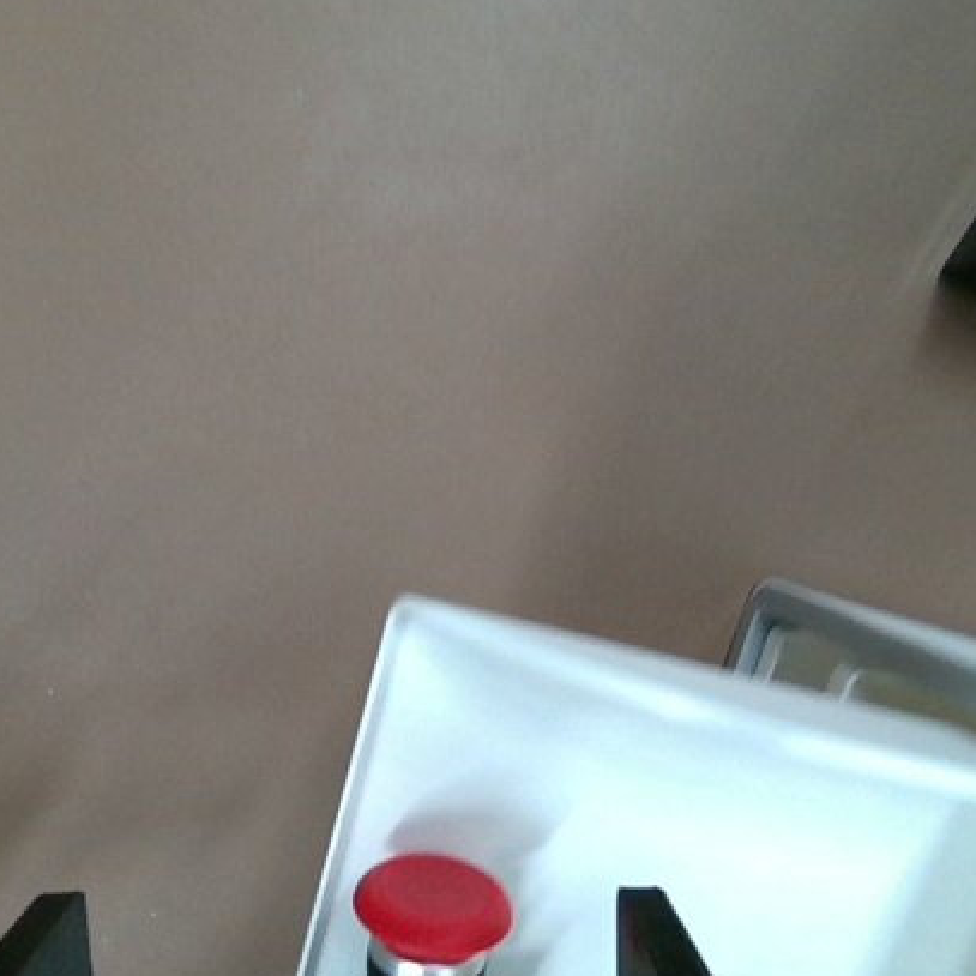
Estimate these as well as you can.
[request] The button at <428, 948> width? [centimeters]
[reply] About 3.7cm.
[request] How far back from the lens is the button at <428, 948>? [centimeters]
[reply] About 21.1cm.
